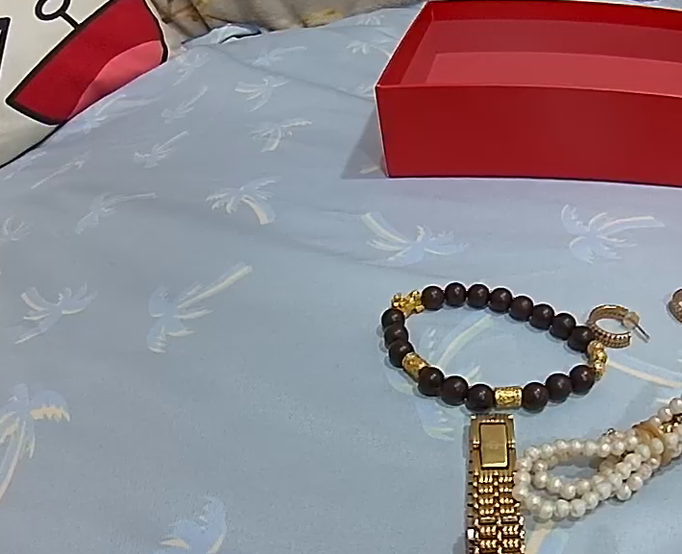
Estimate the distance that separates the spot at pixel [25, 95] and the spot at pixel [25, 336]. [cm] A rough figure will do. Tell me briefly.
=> Close to 34 centimeters.
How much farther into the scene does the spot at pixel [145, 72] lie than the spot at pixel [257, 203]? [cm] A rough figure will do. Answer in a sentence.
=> My estimate is 26 centimeters.
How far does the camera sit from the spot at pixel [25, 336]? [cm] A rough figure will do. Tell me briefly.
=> Roughly 24 centimeters from the viewpoint.
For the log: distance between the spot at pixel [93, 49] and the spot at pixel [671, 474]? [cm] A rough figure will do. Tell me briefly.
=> Close to 58 centimeters.
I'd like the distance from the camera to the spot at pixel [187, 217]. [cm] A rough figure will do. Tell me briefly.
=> Around 30 centimeters.
